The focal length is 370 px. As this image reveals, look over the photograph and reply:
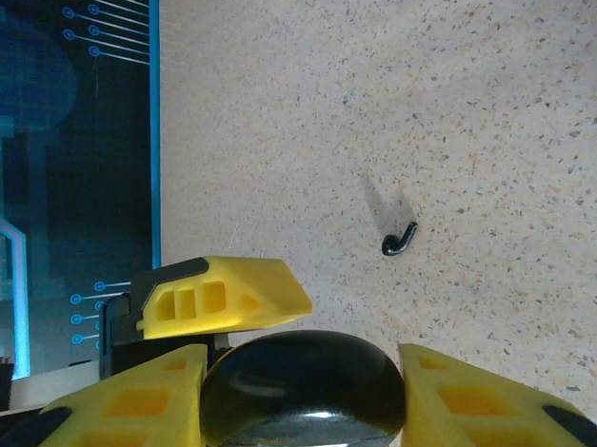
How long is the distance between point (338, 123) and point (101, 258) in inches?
22.27

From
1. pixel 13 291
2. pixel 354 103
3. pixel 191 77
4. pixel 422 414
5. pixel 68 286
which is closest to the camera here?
pixel 422 414

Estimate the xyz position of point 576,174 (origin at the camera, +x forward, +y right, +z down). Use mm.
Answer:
(187, 141, -25)

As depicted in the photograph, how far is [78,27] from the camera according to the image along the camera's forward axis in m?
0.659

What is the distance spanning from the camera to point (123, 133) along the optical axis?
0.709m

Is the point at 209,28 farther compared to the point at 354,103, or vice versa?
the point at 209,28

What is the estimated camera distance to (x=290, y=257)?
0.372 metres

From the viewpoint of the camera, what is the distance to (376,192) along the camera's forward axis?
0.287 m

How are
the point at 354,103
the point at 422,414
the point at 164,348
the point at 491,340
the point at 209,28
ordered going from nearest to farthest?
the point at 422,414 → the point at 164,348 → the point at 491,340 → the point at 354,103 → the point at 209,28

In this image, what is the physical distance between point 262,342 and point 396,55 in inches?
9.97

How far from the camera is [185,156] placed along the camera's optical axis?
0.578 m

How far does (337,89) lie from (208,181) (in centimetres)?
25.9

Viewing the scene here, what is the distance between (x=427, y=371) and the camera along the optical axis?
7.5 centimetres

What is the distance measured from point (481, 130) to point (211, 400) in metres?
0.216

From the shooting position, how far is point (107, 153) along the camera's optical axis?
692mm

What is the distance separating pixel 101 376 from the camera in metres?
0.160

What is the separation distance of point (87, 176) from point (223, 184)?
34.5cm

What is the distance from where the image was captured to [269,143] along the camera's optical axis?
15.66 inches

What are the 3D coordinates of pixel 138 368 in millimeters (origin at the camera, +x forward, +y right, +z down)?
(78, -34, 31)

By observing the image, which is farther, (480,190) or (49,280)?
(49,280)

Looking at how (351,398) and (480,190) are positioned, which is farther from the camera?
(480,190)

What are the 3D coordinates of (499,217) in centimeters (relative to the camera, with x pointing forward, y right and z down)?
(21.6, 11.7, -0.4)

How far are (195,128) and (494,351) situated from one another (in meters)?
0.475
